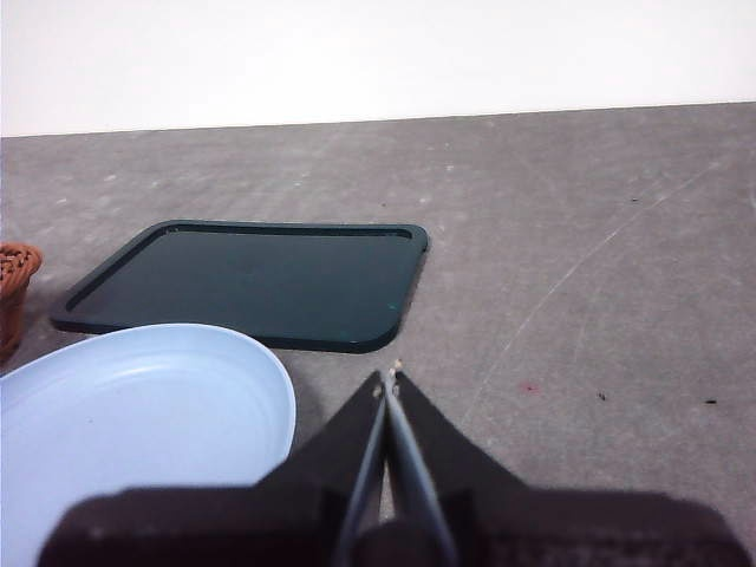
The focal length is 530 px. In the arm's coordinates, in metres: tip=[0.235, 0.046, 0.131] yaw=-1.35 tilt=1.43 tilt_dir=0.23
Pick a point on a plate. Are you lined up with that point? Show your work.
Plate: pixel (180, 404)
Where the gripper would land if lowered vertically: below the image
Gap right in the image ≈ -0.130 m
Gap up in the image ≈ 0.146 m
Image right, in the arm's axes = (cos(yaw), sin(yaw)) = (cos(-1.35), sin(-1.35)) = (0.219, -0.976)
Image up, in the arm's axes = (-sin(yaw), cos(yaw)) = (0.976, 0.219)
Move = gap right · image right + gap up · image up = -0.130 · (0.219, -0.976) + 0.146 · (0.976, 0.219) = (0.114, 0.159) m
New position = tip + move = (0.235, 0.046) + (0.114, 0.159) = (0.349, 0.205) m
Distance to move = √(0.114² + 0.159²) = 0.196 m
Lined up (within 0.02 m)? 0.196 ≥ 0.02, so no
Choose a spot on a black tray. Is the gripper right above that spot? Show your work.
Black tray: pixel (295, 286)
Where the gripper would land if lowered vertically: below the image
Gap right in the image ≈ -0.075 m
Gap up in the image ≈ 0.250 m
Image right, in the arm's axes = (cos(yaw), sin(yaw)) = (cos(-1.35), sin(-1.35)) = (0.219, -0.976)
Image up, in the arm's axes = (-sin(yaw), cos(yaw)) = (0.976, 0.219)
Move = gap right · image right + gap up · image up = -0.075 · (0.219, -0.976) + 0.250 · (0.976, 0.219) = (0.228, 0.128) m
New position = tip + move = (0.235, 0.046) + (0.228, 0.128) = (0.463, 0.174) m
Distance to move = √(0.228² + 0.128²) = 0.261 m
Lined up (within 0.02 m)? 0.261 ≥ 0.02, so no
